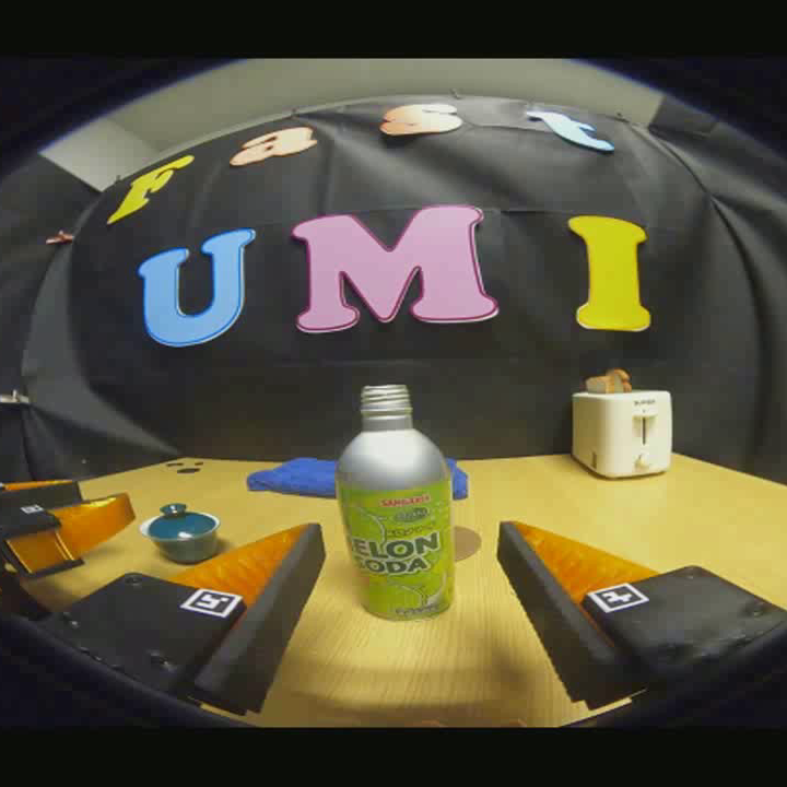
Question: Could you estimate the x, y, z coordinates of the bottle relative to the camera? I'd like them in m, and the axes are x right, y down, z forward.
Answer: -0.008, 0.040, 0.183

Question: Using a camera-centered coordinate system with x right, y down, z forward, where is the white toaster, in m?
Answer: 0.356, 0.083, 0.502

